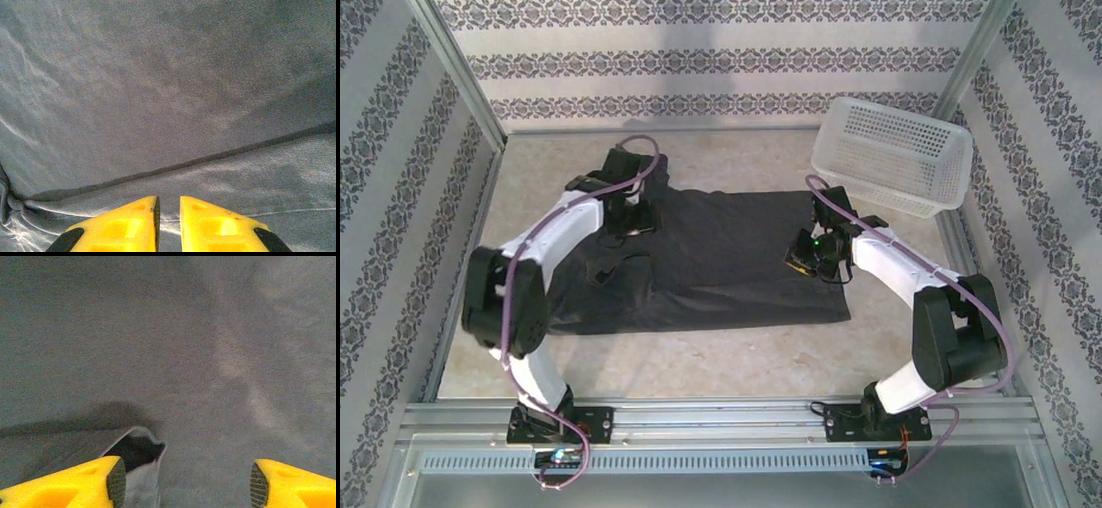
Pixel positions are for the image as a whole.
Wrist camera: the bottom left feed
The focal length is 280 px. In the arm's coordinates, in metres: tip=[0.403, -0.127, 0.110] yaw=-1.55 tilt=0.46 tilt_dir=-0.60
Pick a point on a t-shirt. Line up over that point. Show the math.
T-shirt: pixel (137, 449)
Where the gripper would land: (147, 409)
Gap right in the image ≈ -0.008 m
Gap up in the image ≈ -0.023 m
Image right, in the arm's axes = (cos(yaw), sin(yaw)) = (cos(-1.55), sin(-1.55)) = (0.021, -1.000)
Image up, in the arm's axes = (-sin(yaw), cos(yaw)) = (1.000, 0.021)
Move = gap right × image right + gap up × image up = -0.008 × (0.021, -1.000) + (-0.023) × (1.000, 0.021) = (-0.023, 0.008) m
New position = tip + move = (0.403, -0.127) + (-0.023, 0.008) = (0.380, -0.119) m
Length of the move = √((-0.023)² + 0.008²) = 0.024 m
Lined up already (within 0.02 m)? 0.024 ≥ 0.02, so no
